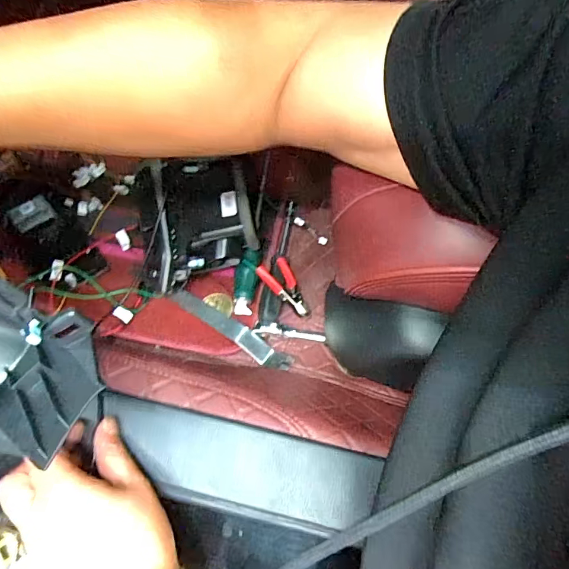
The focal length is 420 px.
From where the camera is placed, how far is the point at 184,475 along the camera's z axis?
0.33 metres

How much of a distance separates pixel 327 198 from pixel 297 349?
20.2 centimetres

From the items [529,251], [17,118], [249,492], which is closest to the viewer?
[529,251]

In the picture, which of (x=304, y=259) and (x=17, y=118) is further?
(x=304, y=259)

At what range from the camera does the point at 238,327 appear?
18.94 inches

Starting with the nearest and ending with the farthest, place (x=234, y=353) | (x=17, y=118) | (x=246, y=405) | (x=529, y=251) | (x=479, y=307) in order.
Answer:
(x=529, y=251)
(x=479, y=307)
(x=17, y=118)
(x=246, y=405)
(x=234, y=353)

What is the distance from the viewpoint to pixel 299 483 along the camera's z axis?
1.088ft

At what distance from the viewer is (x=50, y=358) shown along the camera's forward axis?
0.26 metres

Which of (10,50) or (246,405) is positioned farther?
(246,405)

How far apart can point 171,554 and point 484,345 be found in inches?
8.92

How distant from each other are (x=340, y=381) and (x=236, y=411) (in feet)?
0.45

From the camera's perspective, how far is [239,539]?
0.34 meters

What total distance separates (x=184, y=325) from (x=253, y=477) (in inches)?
8.31

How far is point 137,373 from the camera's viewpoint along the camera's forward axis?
37.4 centimetres

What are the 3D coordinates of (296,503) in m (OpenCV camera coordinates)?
(0.009, 0.170, 0.327)

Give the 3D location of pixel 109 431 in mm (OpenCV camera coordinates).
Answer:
(-135, 114, 327)

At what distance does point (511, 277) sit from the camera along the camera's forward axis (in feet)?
0.65

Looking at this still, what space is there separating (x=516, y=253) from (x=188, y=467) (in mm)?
278

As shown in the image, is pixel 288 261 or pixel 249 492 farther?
pixel 288 261

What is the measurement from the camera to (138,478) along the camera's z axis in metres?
0.31

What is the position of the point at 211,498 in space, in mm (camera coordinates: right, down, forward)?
(-56, 166, 328)

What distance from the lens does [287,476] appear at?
0.33 m

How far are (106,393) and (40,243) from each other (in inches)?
9.93
